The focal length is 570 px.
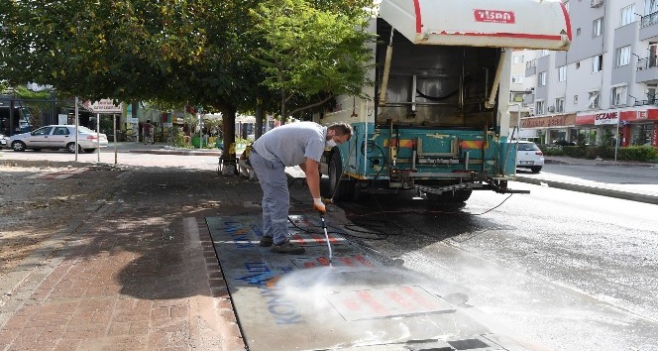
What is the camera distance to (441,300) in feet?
15.2

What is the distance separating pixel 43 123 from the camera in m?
39.7

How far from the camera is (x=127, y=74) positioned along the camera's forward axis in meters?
12.1

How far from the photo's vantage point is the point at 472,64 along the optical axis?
1027cm

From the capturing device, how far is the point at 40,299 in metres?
4.60

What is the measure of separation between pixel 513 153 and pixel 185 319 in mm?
6780

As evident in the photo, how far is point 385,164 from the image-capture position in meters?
9.14

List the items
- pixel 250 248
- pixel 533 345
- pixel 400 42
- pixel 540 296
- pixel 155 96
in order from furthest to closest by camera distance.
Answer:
pixel 155 96
pixel 400 42
pixel 250 248
pixel 540 296
pixel 533 345

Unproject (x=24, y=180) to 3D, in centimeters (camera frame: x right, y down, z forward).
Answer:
(-746, 13, 1397)

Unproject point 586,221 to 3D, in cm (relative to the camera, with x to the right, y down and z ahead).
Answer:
(434, 78, 964)

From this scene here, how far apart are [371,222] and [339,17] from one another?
4681mm

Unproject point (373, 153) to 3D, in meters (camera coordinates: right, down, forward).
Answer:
(0.71, -0.36, 9.15)

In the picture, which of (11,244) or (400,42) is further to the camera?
(400,42)

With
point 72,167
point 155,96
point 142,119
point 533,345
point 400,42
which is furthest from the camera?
point 142,119

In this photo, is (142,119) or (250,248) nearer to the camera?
(250,248)

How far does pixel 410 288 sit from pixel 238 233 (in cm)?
305

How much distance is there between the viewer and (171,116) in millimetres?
55312

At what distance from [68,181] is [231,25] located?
5.59 meters

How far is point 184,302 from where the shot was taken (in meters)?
4.53

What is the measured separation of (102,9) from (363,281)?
9.11 metres

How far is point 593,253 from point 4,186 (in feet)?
38.8

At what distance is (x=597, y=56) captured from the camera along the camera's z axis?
44.5 metres

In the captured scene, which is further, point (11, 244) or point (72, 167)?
point (72, 167)
